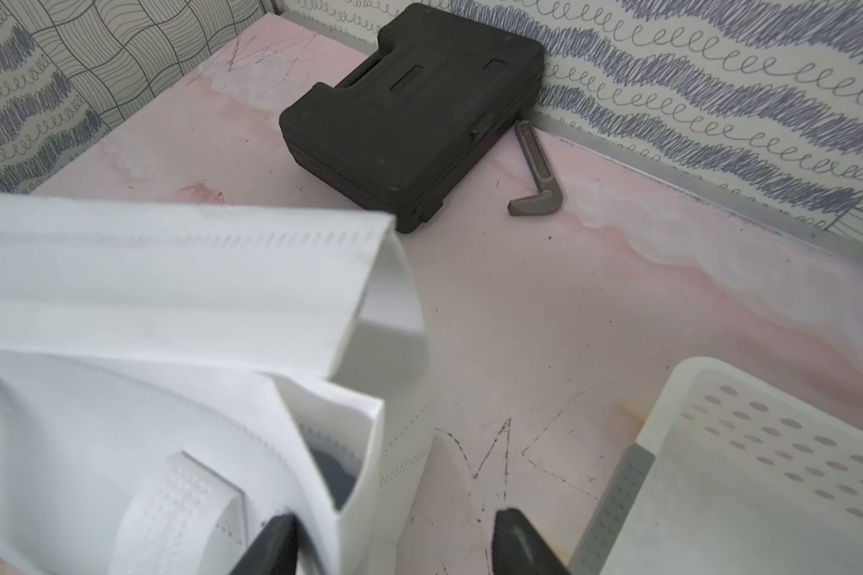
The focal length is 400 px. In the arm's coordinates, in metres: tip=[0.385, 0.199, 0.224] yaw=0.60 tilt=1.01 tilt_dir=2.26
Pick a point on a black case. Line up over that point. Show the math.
Black case: at (392, 134)
Spot straight below the gripper: (432, 551)
Offset right in the picture ≈ -0.022 m
Offset up in the picture ≈ 0.319 m
Picture right, in the arm's axes = (cos(yaw), sin(yaw)) = (cos(0.60), sin(0.60)) = (0.825, 0.565)
Picture up, in the arm's axes = (-sin(yaw), cos(yaw)) = (-0.565, 0.825)
Move = offset right × picture right + offset up × picture up = -0.022 × (0.825, 0.565) + 0.319 × (-0.565, 0.825) = (-0.198, 0.251) m
Goal = tip + move = (0.385, 0.199) + (-0.198, 0.251) = (0.187, 0.450) m
Distance to move = √((-0.198)² + 0.251²) = 0.320 m
Already lined up (within 0.02 m)? 0.320 ≥ 0.02, so no
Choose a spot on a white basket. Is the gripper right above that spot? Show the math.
White basket: at (780, 551)
Spot straight below the gripper: (432, 551)
Offset right in the picture ≈ 0.212 m
Offset up in the picture ≈ 0.002 m
Picture right, in the arm's axes = (cos(yaw), sin(yaw)) = (cos(0.60), sin(0.60)) = (0.825, 0.565)
Picture up, in the arm's axes = (-sin(yaw), cos(yaw)) = (-0.565, 0.825)
Move = offset right × picture right + offset up × picture up = 0.212 × (0.825, 0.565) + 0.002 × (-0.565, 0.825) = (0.174, 0.121) m
Goal = tip + move = (0.385, 0.199) + (0.174, 0.121) = (0.559, 0.320) m
Distance to move = √(0.174² + 0.121²) = 0.212 m
Lined up (within 0.02 m)? 0.212 ≥ 0.02, so no
